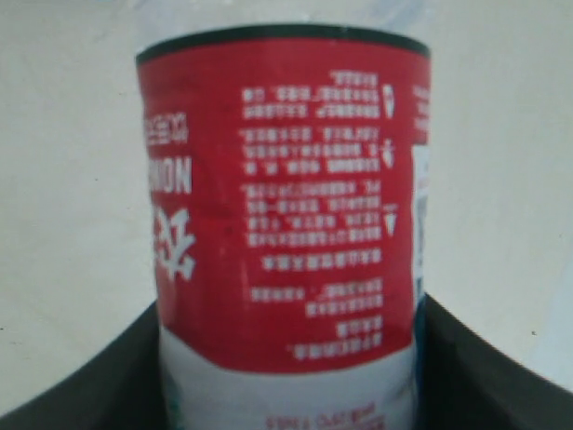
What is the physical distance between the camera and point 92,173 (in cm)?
23.5

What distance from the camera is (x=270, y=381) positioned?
0.251 feet

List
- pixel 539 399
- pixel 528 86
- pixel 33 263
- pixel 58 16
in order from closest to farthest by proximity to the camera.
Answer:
pixel 539 399 → pixel 58 16 → pixel 33 263 → pixel 528 86

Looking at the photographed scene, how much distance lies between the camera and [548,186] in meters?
0.436

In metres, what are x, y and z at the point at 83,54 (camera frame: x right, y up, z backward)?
(-0.088, 0.069, -0.198)

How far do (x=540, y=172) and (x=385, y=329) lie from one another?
0.399m

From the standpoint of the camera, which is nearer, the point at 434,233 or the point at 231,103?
the point at 231,103

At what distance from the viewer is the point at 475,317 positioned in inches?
21.77

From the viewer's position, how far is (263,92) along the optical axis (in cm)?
7.0

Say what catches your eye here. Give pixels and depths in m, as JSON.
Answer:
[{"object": "bottle", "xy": [282, 209], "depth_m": 0.073}]

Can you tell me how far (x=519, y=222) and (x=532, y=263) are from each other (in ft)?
0.324

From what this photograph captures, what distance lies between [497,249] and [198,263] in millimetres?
457

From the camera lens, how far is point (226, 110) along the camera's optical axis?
71mm

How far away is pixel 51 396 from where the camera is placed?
0.072 m

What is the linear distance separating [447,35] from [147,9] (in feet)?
0.579

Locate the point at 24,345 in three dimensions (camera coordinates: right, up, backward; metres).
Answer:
(-0.161, -0.080, -0.289)

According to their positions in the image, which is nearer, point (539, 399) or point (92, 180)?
point (539, 399)

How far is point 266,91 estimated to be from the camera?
0.231 ft
